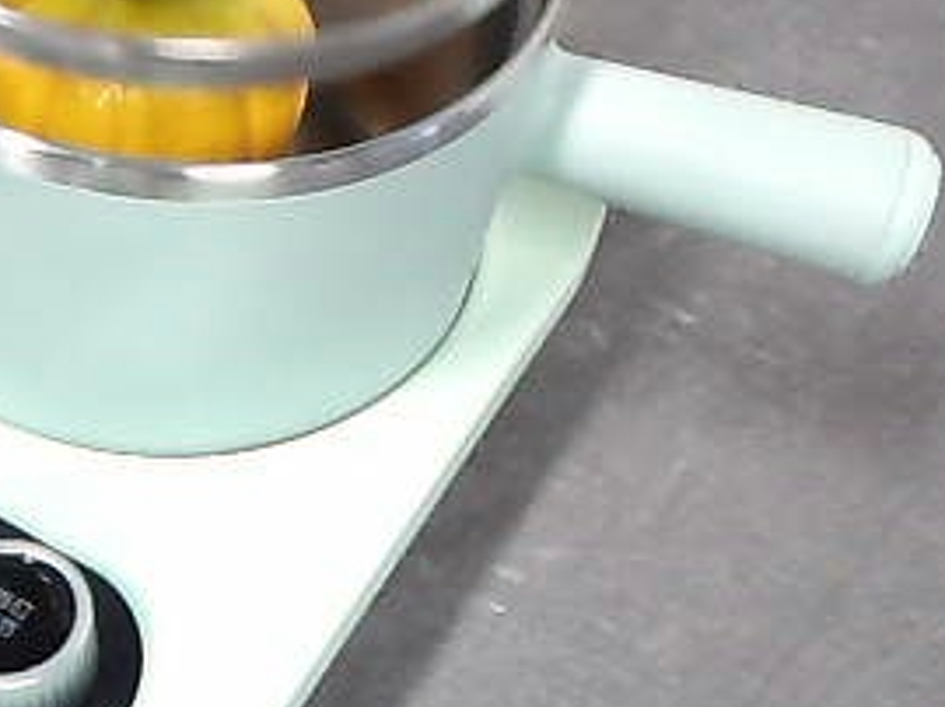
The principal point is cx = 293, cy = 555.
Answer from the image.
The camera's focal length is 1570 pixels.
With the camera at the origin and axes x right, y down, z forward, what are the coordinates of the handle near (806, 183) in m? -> (0.102, -0.074, 0.316)
